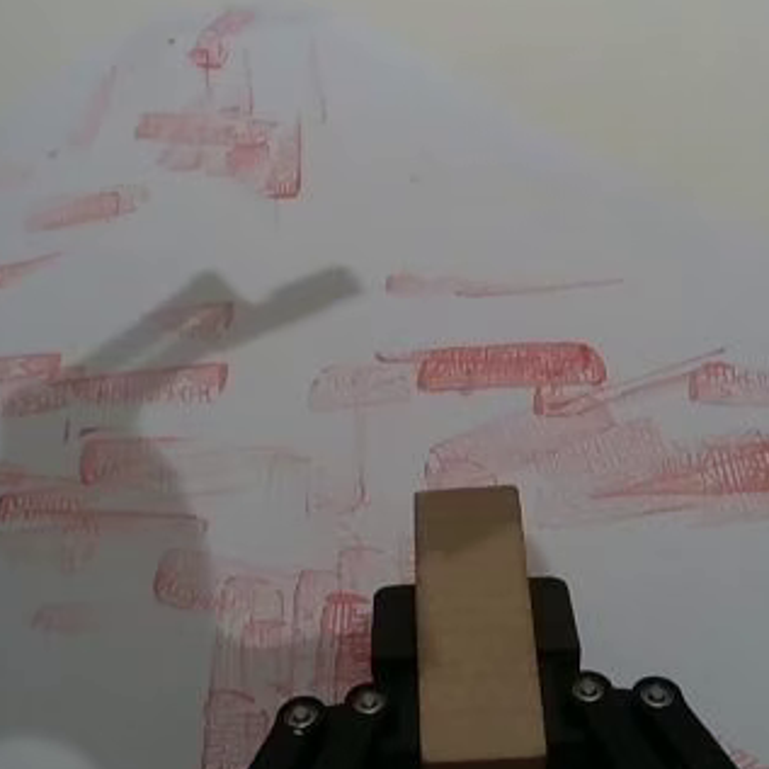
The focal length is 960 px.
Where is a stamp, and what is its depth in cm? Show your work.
Pixel: (469, 566)
Endpoints: (417, 653), (536, 647)
Size in pixels = √((536 − 417)² + (653 − 647)²) = 119 px
Physical size ≈ 1.8 cm
Depth = focal length × physical size ÷ size in pixels = 960 × 1.8 ÷ 119 = 14.5 cm
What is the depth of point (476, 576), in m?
0.152
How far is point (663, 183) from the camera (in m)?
0.210
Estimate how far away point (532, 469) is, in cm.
17.7
